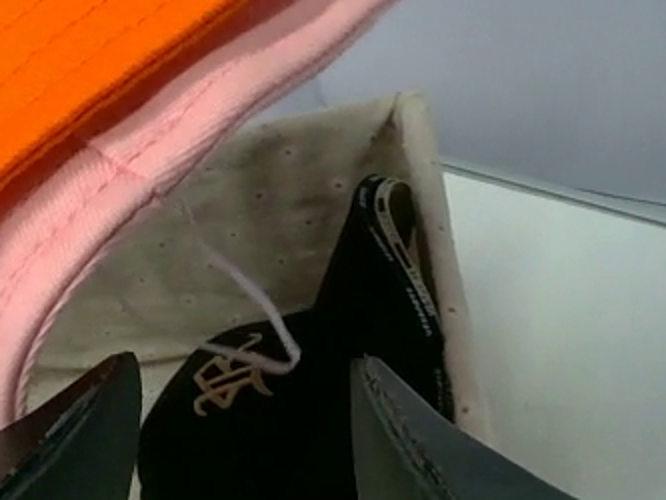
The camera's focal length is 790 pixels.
From this vantage point, how far off is the black cap at (259,443)?
0.350 m

From this vantage point, how far off is the spot at pixel (589,303)?
0.528 m

In the actual world, the spot at pixel (601,93) is how far from the black cap at (259,443)?
0.400 m

I wonder if the spot at pixel (429,387) is further away from the camera than the spot at pixel (505,123). Return a boolean.
False

How far back from the lens is the spot at pixel (403,297)?
0.305 m

is the spot at pixel (483,105) further away than 1 m from cam
Return a boolean.
False

